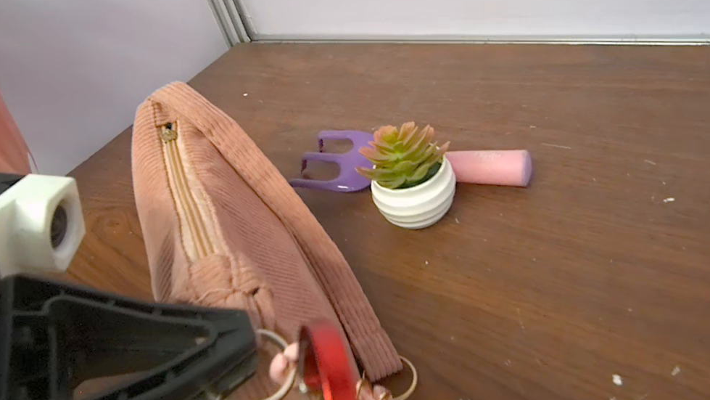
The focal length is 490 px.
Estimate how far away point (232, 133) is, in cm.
33.6
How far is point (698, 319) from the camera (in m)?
0.268
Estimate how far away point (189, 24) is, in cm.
84.9
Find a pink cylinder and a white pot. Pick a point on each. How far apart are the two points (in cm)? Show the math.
Pink cylinder: at (480, 167), depth ≈ 39.2 cm
White pot: at (412, 206), depth ≈ 36.2 cm
Difference in the image plane ≈ 6.6 cm
Depth difference = 39.2 - 36.2 = 3.0 cm
Distance = √(difference in the image plane² + depth difference²) = √(6.6² + 3.0²) = 7.2 cm
